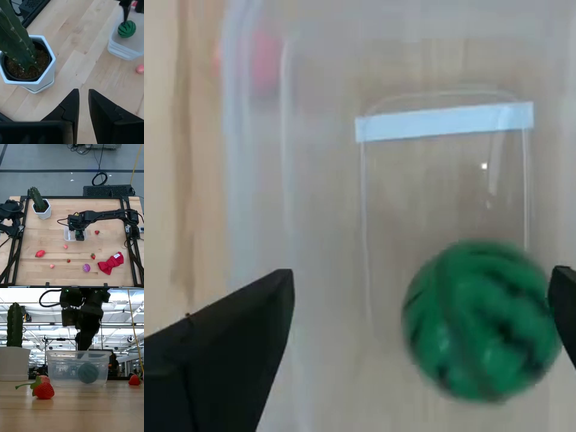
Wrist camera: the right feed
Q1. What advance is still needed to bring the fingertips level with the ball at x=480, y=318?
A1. 2.1 cm.

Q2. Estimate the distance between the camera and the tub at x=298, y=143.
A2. 19.5 cm.

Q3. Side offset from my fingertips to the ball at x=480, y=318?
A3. Right 2.4 cm.

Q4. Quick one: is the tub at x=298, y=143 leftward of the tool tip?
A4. Yes.

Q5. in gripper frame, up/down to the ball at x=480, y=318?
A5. Down 2.6 cm.

